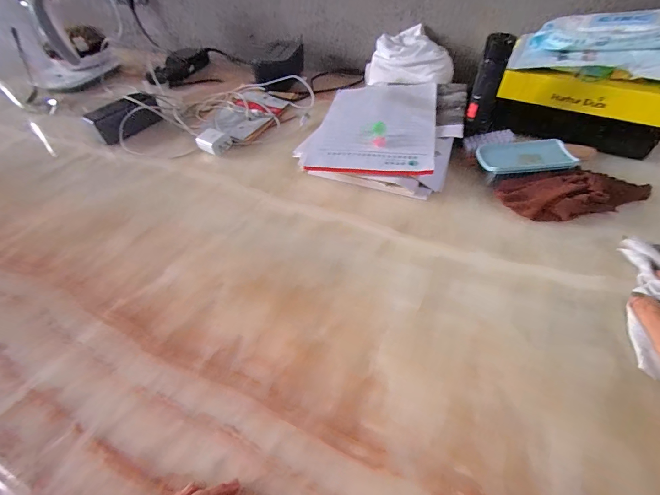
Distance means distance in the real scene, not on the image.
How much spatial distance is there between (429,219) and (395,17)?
537 mm

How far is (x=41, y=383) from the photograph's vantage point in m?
0.319

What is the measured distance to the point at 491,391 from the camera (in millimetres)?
289

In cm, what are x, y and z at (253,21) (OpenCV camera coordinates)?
(-19.3, -57.0, 80.1)

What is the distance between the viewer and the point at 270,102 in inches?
26.63

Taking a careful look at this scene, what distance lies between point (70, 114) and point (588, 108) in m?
1.064

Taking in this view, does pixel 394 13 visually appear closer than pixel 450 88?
No

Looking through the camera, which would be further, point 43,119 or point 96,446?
point 43,119

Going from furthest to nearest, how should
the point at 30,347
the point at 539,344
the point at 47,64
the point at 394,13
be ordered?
the point at 47,64
the point at 394,13
the point at 30,347
the point at 539,344

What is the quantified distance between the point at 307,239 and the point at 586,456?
34.3 cm

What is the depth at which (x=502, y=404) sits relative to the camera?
283mm

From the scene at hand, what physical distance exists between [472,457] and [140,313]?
36.3cm

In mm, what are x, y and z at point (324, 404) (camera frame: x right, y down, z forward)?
(-5, 142, 289)

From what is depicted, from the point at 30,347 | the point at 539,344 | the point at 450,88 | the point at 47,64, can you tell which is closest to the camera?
the point at 539,344

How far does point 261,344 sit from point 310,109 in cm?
50.7

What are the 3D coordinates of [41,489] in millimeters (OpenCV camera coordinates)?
(-237, 199, 261)

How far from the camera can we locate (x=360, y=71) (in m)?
0.789

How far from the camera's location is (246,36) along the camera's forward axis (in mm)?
841

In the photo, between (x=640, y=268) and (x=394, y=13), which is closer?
(x=640, y=268)

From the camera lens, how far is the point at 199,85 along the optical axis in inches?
32.81

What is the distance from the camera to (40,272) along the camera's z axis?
419 mm

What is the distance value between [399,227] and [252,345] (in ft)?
0.790

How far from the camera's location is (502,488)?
24.2 cm
